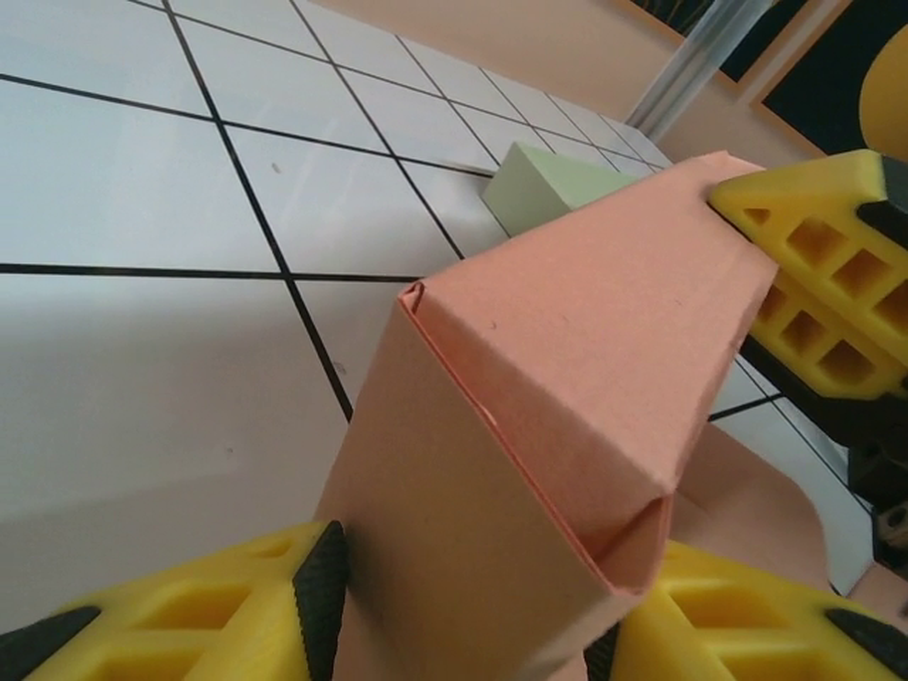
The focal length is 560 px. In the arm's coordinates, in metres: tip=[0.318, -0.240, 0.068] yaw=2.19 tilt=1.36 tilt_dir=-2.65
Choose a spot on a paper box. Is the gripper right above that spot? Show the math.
Paper box: at (541, 389)
Where the gripper would land: (459, 548)
Gap right in the image: about -0.012 m (measured in the arm's xy plane; from this camera angle, the point appears right of the landing spot)
Gap up in the image: about -0.003 m
Image right, in the arm's axes = (cos(yaw), sin(yaw)) = (cos(2.19), sin(2.19)) = (-0.580, 0.814)
Image up, in the arm's axes = (-sin(yaw), cos(yaw)) = (-0.814, -0.580)
Move = gap right * image right + gap up * image up = -0.012 * (-0.580, 0.814) + (-0.003) * (-0.814, -0.580) = (0.009, -0.008) m
Target = tip + move = (0.318, -0.240) + (0.009, -0.008) = (0.327, -0.248) m
Length of the move = sqrt(0.009^2 + (-0.008)^2) = 0.012 m
Lined up (within 0.02 m)? 0.012 < 0.02, so yes
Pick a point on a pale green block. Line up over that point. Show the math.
Pale green block: at (536, 185)
Where the gripper would land: (459, 548)
Gap right in the image: about 0.061 m
Gap up in the image: about 0.237 m
Image right, in the arm's axes = (cos(yaw), sin(yaw)) = (cos(2.19), sin(2.19)) = (-0.580, 0.814)
Image up, in the arm's axes = (-sin(yaw), cos(yaw)) = (-0.814, -0.580)
Move = gap right * image right + gap up * image up = 0.061 * (-0.580, 0.814) + 0.237 * (-0.814, -0.580) = (-0.228, -0.088) m
Target = tip + move = (0.318, -0.240) + (-0.228, -0.088) = (0.090, -0.328) m
Length of the move = sqrt((-0.228)^2 + (-0.088)^2) = 0.244 m
Lined up already (within 0.02 m)? 0.244 >= 0.02, so no
